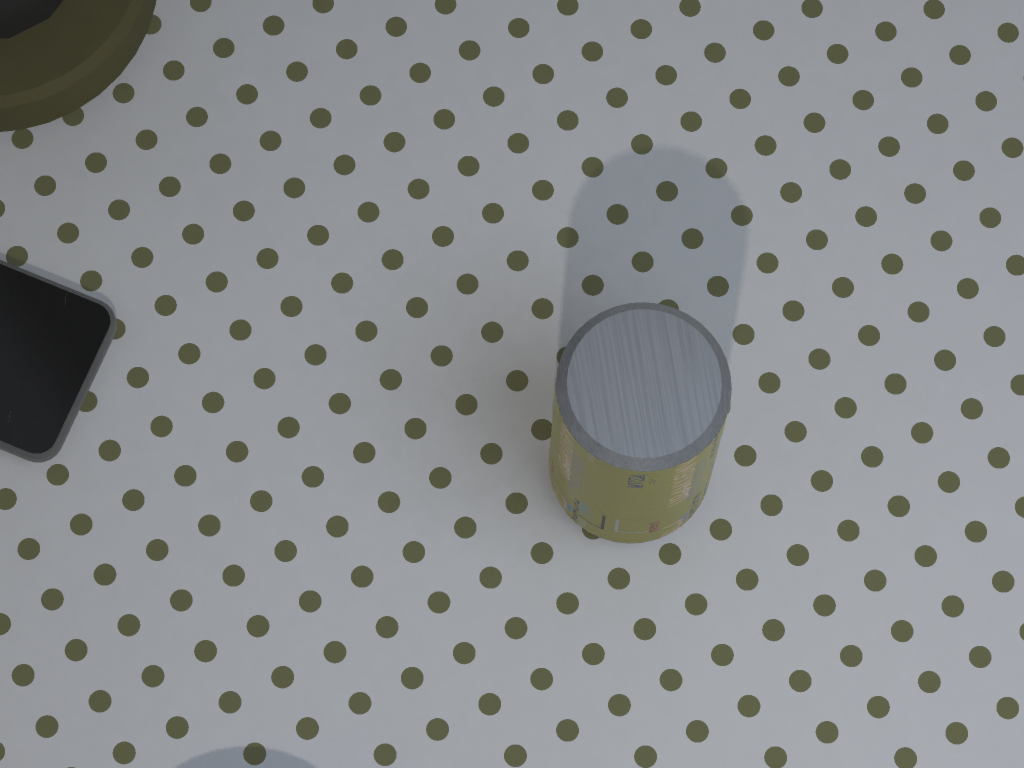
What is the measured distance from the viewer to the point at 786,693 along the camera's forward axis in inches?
54.83

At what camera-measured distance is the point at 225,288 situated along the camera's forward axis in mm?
1437

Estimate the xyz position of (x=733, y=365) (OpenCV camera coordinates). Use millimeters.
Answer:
(91, -8, 1431)

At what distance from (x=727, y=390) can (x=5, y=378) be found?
0.308m

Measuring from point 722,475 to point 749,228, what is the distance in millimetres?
107

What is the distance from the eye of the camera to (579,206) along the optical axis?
1449mm

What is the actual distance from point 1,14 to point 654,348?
1.015ft

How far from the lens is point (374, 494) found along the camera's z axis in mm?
1413

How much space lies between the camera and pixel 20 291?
4.682ft

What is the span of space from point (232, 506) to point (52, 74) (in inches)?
7.56

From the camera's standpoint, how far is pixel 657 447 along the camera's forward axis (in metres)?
1.294

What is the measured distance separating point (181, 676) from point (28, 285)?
0.174 metres

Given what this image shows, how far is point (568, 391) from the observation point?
1300 millimetres

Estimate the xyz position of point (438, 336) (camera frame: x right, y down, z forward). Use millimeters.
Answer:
(-30, -20, 1433)

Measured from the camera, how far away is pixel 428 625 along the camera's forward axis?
139.9 centimetres

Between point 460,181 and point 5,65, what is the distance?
0.193m

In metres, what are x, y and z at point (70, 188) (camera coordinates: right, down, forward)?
(-0.184, -0.081, 1.448)

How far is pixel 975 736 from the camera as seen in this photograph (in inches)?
54.68
